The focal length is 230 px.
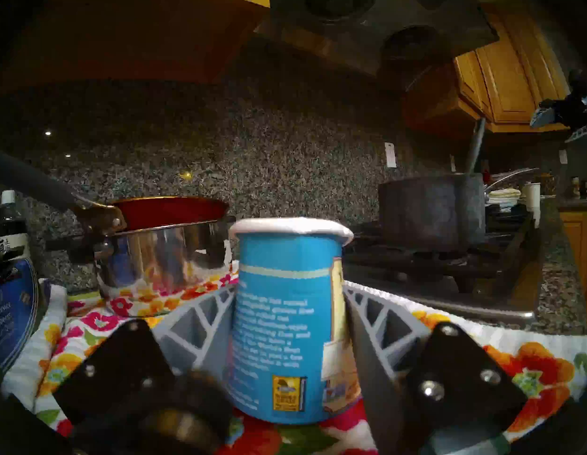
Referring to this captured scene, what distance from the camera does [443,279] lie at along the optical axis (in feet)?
0.74

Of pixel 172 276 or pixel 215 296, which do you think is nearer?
pixel 215 296

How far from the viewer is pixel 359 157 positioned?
0.88 m

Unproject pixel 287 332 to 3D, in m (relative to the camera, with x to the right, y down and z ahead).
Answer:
(-0.002, 0.040, 0.086)

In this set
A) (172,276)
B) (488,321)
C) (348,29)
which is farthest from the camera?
(348,29)

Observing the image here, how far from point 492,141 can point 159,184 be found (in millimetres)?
2091

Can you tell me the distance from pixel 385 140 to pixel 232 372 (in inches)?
42.64

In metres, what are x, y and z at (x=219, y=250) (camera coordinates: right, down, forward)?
(-0.101, 0.032, 0.308)

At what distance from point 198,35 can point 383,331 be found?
1.762 feet

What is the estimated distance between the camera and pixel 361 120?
88.3 centimetres

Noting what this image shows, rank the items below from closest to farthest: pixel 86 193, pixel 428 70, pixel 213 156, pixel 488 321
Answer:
pixel 488 321 < pixel 86 193 < pixel 213 156 < pixel 428 70

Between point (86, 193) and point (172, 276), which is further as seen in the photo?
point (86, 193)

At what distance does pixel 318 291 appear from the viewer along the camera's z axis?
0.09m

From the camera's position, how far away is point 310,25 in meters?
0.60

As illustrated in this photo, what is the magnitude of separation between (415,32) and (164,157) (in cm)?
89.2

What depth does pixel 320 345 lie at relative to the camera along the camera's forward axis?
0.09m

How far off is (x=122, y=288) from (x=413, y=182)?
1.227 ft

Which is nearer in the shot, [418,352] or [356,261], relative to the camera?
[418,352]

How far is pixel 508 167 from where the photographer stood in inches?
62.01

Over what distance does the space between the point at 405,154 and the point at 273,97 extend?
0.74 meters

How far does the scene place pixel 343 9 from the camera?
1.797 ft

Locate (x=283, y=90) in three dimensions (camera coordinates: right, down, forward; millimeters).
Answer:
(-30, -423, 672)

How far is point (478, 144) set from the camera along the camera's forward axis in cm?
32.4
